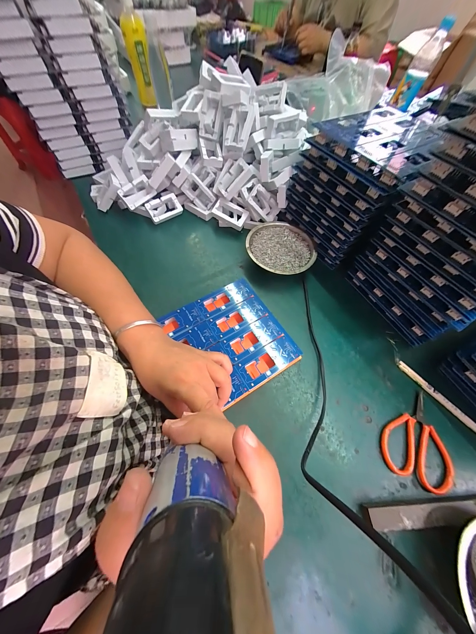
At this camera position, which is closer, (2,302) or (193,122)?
(2,302)

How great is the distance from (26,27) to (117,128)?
17.1cm

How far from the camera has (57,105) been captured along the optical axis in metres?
0.409

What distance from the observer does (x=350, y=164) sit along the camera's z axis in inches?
11.65

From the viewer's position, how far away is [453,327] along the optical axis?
0.278m

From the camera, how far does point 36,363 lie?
0.161 metres

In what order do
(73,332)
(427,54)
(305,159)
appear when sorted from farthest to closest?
(427,54) > (305,159) > (73,332)

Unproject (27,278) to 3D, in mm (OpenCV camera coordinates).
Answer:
(-192, -35, 189)

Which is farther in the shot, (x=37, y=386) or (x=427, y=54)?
(x=427, y=54)

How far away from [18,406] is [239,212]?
43.4 cm

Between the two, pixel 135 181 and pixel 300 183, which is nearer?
pixel 300 183

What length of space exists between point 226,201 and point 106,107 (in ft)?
1.129

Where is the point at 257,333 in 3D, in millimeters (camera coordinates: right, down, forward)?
(30, 25, 319)

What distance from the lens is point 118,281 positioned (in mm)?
288

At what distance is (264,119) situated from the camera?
40.9cm

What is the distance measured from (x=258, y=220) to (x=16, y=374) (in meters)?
0.436

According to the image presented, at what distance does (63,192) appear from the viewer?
50.8 centimetres

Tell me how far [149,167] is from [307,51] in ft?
4.143

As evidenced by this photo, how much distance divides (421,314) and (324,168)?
27.1cm

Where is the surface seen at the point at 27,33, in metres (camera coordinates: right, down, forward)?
(-0.336, -0.452, 0.330)

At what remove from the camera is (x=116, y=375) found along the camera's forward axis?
0.670ft

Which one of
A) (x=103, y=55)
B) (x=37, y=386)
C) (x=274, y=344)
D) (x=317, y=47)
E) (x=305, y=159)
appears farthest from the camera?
(x=317, y=47)

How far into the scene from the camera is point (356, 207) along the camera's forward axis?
310 millimetres
